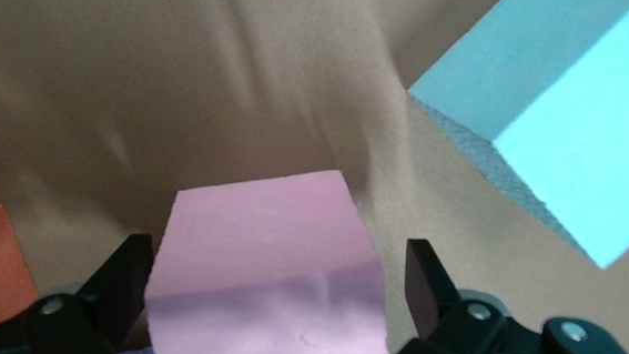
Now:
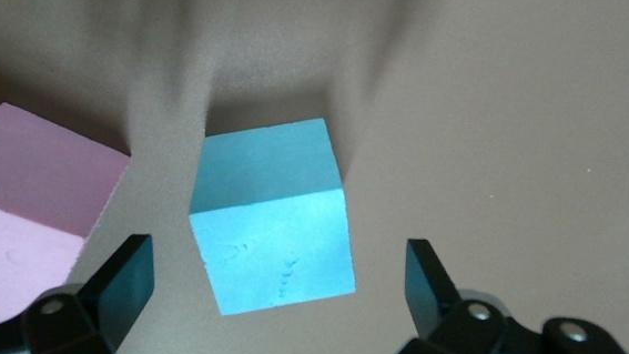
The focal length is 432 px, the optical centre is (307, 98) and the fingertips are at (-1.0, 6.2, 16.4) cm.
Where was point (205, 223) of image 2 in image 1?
[518, 142]
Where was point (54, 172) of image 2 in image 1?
[283, 219]
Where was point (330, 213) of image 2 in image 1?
out of view
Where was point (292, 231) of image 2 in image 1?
out of view
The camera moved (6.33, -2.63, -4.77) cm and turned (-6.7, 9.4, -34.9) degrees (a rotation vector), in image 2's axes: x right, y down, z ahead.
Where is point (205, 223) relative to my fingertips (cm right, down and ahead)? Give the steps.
In image 1: (518, 142)
Lens distortion: small
Corrected for the turn = (518, 142) rotated by (6.7, -9.4, 34.9) degrees = (394, 178)
Shift in x = 394 - 205 = 189 px
Pixels from centre = 394 - 307 = 87 px
Depth = (focal length * move right - pixels from centre * move ahead) / shift = (432 * 6.33 - 87 * (-4.77)) / 189 = (2734.56 - (-414.99)) / 189 = 3149.55 / 189 = 16.7 cm
Right of the camera = (x - centre x) * depth / focal length = (205 - 307) * 16.7 / 432 = -3.9 cm
Down from the camera = (y - centre y) * depth / focal length = (223 - 98) * 16.7 / 432 = 4.8 cm
Offset = (right, down, depth) - fingertips = (-3.9, 4.8, 16.7) - (-1.0, 6.2, 16.4) = (-2.9, -1.4, 0.3) cm
Between the fingers? maybe
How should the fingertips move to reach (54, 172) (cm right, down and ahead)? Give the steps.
In image 1: (283, 219)
Lens distortion: small
Corrected for the turn = (283, 219) rotated by (6.7, -9.4, 34.9) degrees = (165, 115)
Shift in x = 165 - 54 = 111 px
Pixels from centre = 165 - 307 = -142 px
Depth = (focal length * move right - pixels from centre * move ahead) / shift = (432 * 6.33 - (-142) * (-4.77)) / 111 = (2734.56 - 677.34) / 111 = 2057.22 / 111 = 18.5 cm
Right of the camera = (x - centre x) * depth / focal length = (54 - 307) * 18.5 / 432 = -10.8 cm
Down from the camera = (y - centre y) * depth / focal length = (172 - 98) * 18.5 / 432 = 3.2 cm
Offset = (right, down, depth) - fingertips = (-10.8, 3.2, 18.5) - (-1.0, 6.2, 16.4) = (-9.8, -3.0, 2.1) cm
Between the fingers? no
